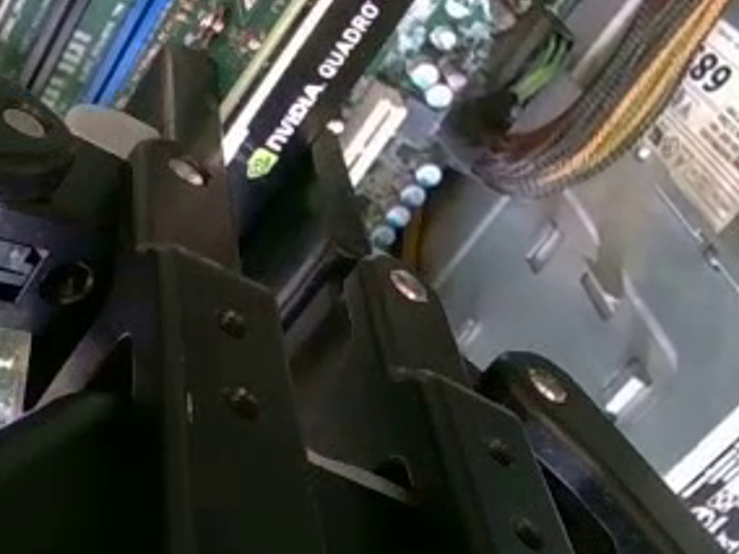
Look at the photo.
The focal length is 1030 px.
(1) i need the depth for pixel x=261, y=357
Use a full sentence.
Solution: The camera sees pixel x=261, y=357 at a depth of 3.6 inches.
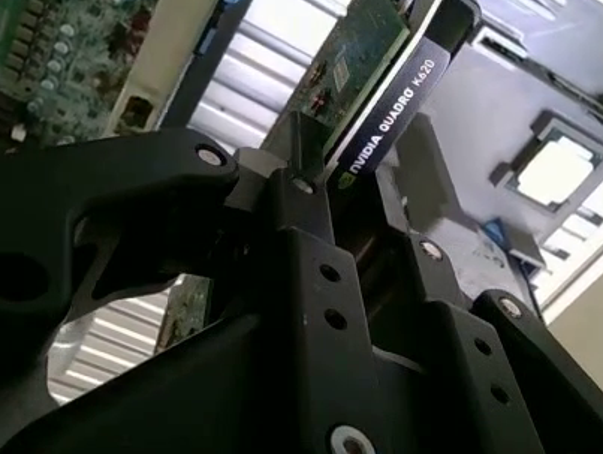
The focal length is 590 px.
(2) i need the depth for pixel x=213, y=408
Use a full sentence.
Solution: The camera sees pixel x=213, y=408 at a depth of 2.8 inches.
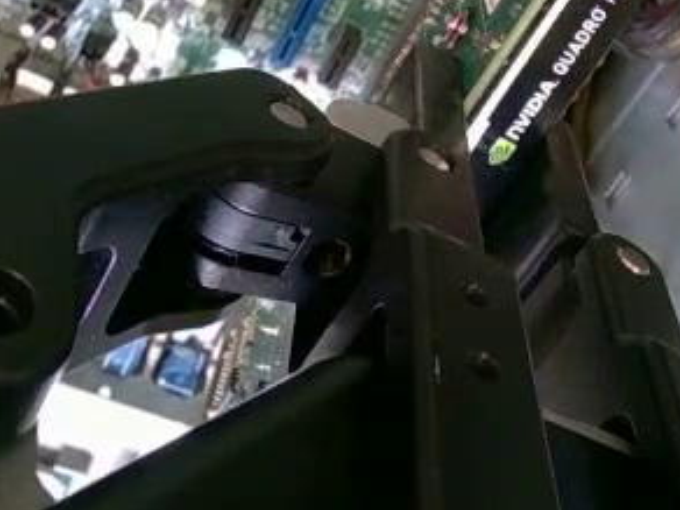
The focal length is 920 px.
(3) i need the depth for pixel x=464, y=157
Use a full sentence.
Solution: The camera sees pixel x=464, y=157 at a depth of 4.8 inches.
